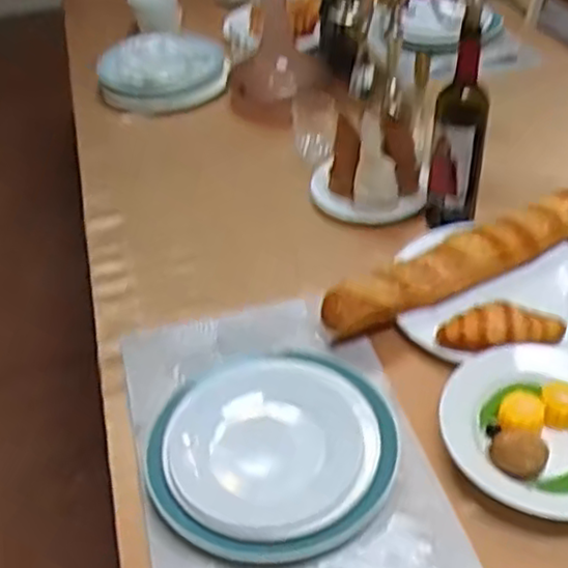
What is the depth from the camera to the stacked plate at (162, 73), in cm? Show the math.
Opposite edges: (96, 71), (229, 71)
Actual size parallel to the image plane ≈ 26.9 cm
Size in pixels = 229 - 96 = 133 px
Focal length ≈ 740 px
Depth = focal length × actual size / size in pixels = 740 × 26.9 / 133 = 149.7 cm
